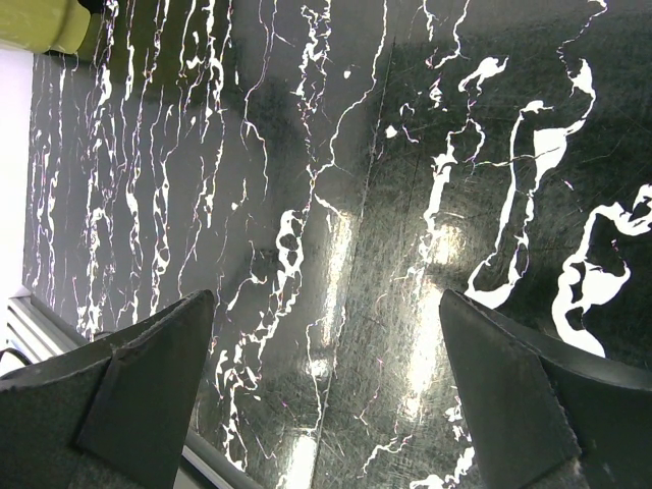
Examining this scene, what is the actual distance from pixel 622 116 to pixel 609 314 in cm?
7.9

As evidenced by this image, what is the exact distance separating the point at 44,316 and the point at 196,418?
1.271 feet

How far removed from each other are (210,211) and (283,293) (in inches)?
3.94

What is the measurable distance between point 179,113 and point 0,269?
19.36 inches

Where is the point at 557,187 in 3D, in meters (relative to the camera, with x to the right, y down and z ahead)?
(0.098, -0.026, 0.170)

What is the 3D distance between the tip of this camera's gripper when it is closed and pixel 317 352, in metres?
0.114

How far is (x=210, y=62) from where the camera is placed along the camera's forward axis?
0.315 m

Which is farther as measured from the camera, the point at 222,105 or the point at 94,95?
the point at 94,95

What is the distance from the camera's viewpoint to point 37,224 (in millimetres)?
562

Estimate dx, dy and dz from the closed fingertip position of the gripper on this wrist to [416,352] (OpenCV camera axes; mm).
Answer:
(47, 36, 63)

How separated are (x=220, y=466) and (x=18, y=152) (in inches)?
22.26

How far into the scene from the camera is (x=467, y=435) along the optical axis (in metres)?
0.196

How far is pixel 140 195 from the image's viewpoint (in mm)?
385

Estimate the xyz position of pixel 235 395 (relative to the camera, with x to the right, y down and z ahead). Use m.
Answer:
(-0.072, 0.112, 0.303)

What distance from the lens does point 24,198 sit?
0.610m

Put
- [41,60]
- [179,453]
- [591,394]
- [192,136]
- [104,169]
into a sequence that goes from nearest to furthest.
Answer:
1. [591,394]
2. [179,453]
3. [192,136]
4. [104,169]
5. [41,60]

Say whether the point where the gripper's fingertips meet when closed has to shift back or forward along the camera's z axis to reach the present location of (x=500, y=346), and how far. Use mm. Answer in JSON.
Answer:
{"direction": "back", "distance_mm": 51}

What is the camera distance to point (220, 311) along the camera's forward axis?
0.313 meters

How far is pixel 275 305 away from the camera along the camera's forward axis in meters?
0.275

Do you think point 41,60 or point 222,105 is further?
point 41,60

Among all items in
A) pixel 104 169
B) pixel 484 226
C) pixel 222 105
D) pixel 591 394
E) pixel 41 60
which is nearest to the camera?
pixel 591 394

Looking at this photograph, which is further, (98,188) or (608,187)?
(98,188)

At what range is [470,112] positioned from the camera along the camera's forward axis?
0.630 ft

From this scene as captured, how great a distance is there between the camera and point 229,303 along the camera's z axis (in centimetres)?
30.5

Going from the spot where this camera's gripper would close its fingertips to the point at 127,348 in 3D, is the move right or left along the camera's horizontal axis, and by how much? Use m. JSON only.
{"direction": "left", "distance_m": 0.044}

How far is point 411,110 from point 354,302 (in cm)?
11.1

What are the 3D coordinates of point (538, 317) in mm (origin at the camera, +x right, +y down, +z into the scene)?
(92, 30, 175)
